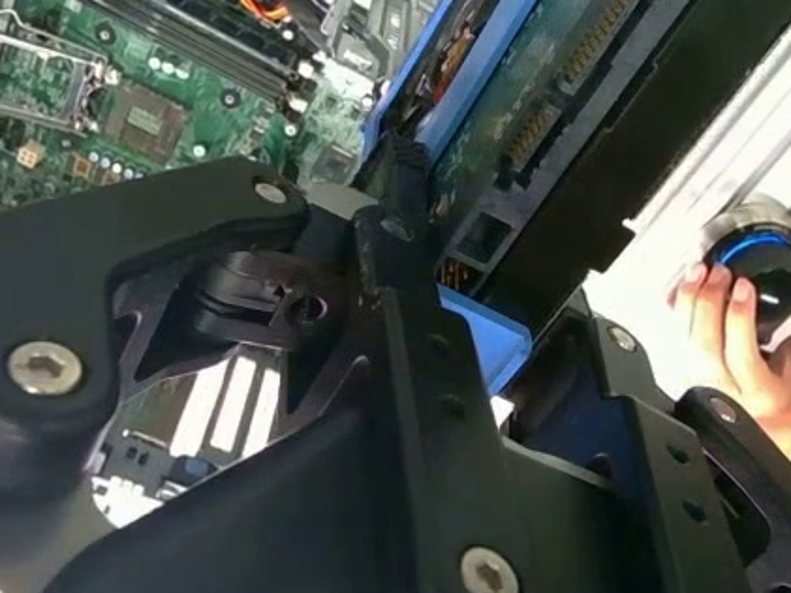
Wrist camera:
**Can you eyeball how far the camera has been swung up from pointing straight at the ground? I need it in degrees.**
36

